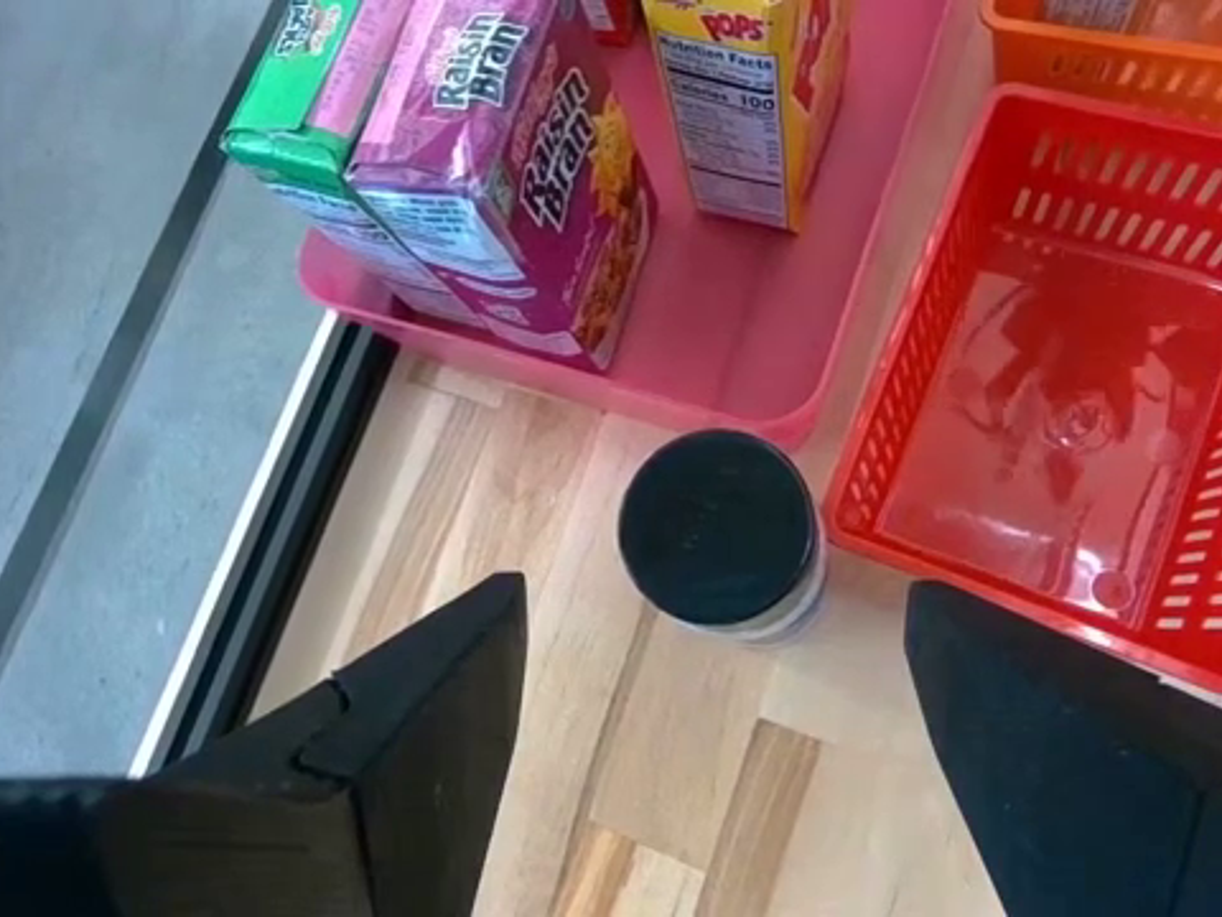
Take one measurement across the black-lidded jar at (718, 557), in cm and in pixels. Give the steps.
Physical size ≈ 4.5 cm
Edges: (700, 630), (750, 433)
Size in the image = √((750 − 700)² + (630 − 433)²) = 203 px
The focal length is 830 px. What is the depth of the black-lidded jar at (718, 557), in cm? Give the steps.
Distance = focal length × physical size ÷ size in the image = 830 × 4.5 ÷ 203 = 18.4 cm
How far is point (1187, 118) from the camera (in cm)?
26.2
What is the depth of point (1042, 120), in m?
0.251
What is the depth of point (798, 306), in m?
0.310
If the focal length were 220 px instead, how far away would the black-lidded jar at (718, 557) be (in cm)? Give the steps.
Distance = focal length × physical size ÷ size in the image = 220 × 4.5 ÷ 203 = 4.9 cm
